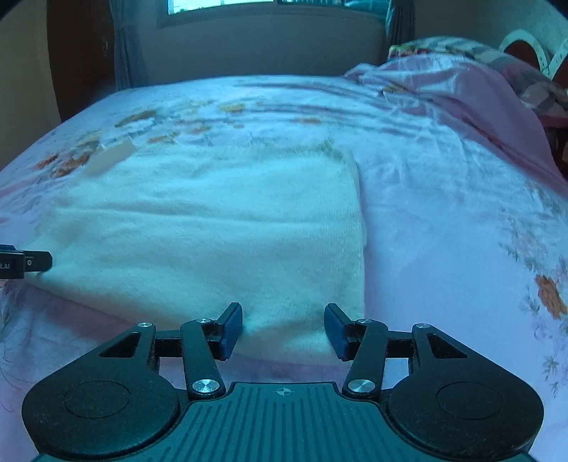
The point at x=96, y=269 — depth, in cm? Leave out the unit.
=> 18.4
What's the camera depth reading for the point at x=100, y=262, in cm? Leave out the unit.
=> 19.1
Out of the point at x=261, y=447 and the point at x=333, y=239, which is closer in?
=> point at x=261, y=447
